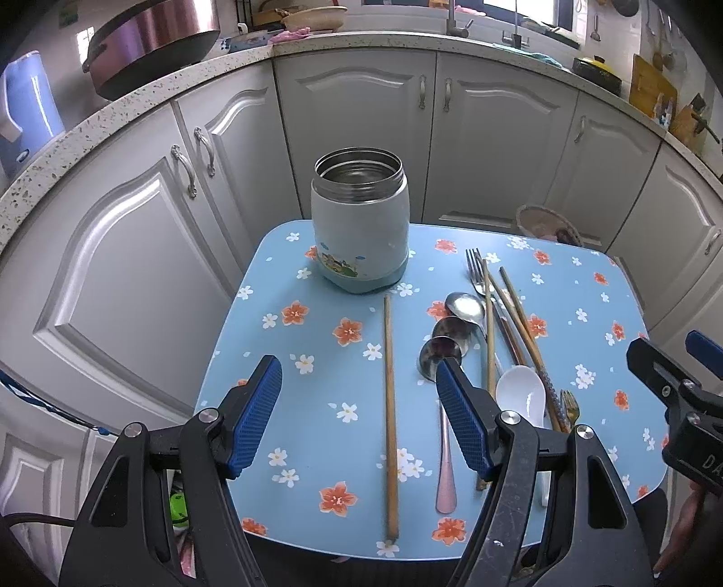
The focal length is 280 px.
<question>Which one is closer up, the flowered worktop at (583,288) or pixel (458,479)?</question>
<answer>pixel (458,479)</answer>
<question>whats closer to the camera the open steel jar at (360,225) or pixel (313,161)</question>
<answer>the open steel jar at (360,225)</answer>
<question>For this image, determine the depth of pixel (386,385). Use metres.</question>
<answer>0.245 m</answer>
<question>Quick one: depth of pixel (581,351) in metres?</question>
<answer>0.244 m</answer>
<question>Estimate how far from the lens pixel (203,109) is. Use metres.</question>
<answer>0.377 m</answer>
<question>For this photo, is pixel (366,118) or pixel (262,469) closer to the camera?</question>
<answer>pixel (262,469)</answer>
